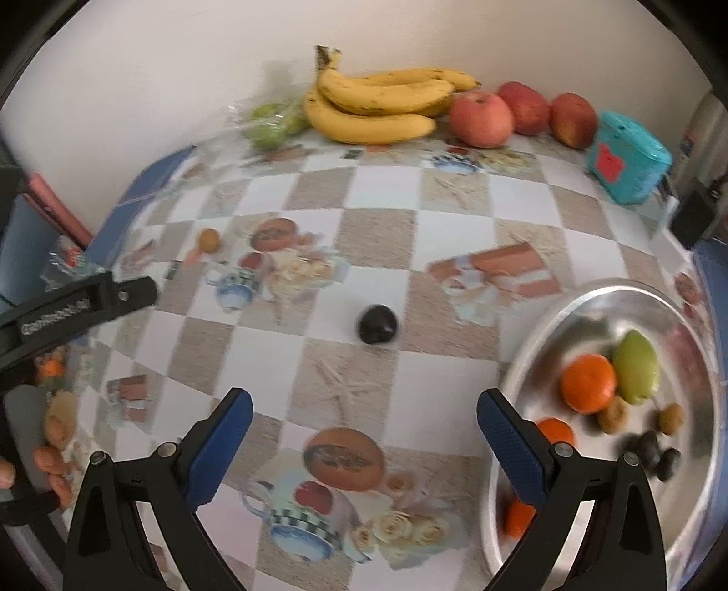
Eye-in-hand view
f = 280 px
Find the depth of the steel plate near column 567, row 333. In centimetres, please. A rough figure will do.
14
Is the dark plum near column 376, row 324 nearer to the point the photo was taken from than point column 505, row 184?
yes
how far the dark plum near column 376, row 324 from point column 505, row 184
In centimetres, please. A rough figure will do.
19
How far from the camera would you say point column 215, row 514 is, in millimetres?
144
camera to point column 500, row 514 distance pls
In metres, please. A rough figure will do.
0.10
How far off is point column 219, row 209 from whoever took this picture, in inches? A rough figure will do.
11
